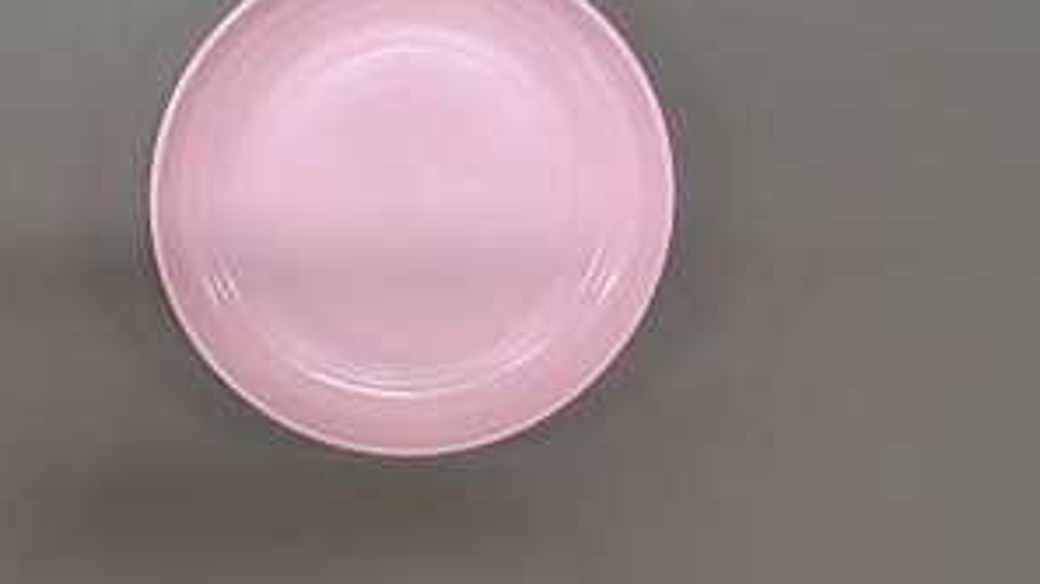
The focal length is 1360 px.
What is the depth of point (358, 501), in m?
0.575
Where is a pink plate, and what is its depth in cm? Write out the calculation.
Location: (414, 183)
Edge pixels: (152, 197), (670, 197)
Apparent span = 670 - 152 = 518 px
Real span ≈ 19.8 cm
Depth = focal length · real span / apparent span = 1360 · 19.8 / 518 = 52.0 cm
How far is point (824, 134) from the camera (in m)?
0.535
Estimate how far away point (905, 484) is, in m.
0.578
